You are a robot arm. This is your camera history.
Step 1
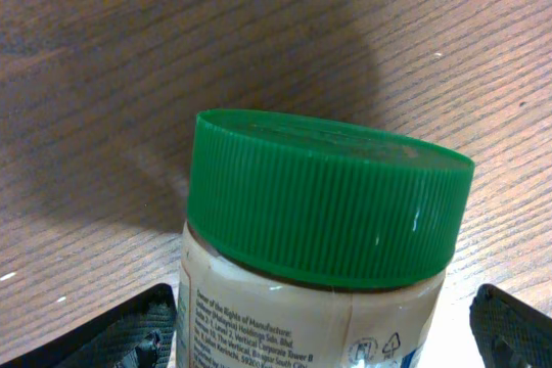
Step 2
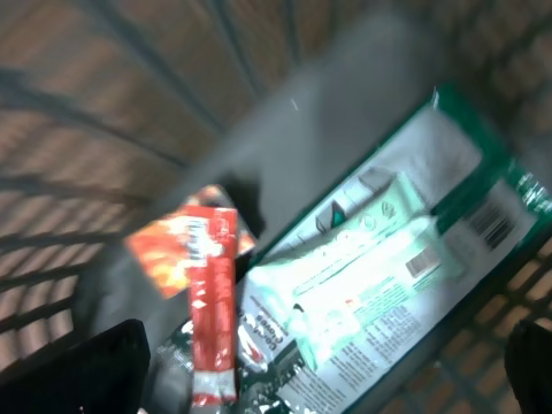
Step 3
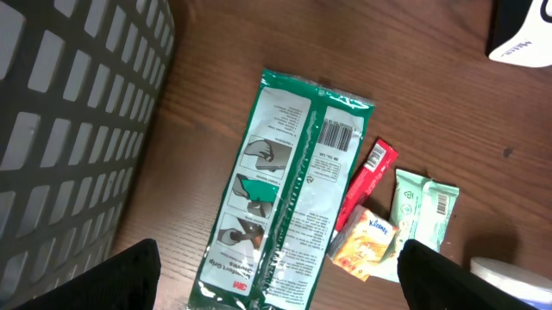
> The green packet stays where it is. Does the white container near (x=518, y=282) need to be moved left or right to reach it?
Left.
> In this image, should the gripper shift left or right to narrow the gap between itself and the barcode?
Right.
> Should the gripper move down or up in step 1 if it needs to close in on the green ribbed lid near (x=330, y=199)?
Up.
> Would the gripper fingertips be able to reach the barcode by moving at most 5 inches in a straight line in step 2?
No.
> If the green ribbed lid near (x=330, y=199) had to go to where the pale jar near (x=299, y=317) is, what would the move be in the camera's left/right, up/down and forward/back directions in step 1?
0.2 inches left; 0.9 inches down; 0.1 inches forward.
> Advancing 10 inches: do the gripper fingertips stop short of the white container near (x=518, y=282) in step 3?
No.
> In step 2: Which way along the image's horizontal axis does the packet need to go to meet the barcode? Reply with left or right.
Right.
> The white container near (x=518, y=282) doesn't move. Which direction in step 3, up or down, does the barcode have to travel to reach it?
Down.
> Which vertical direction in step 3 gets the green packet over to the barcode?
Up.
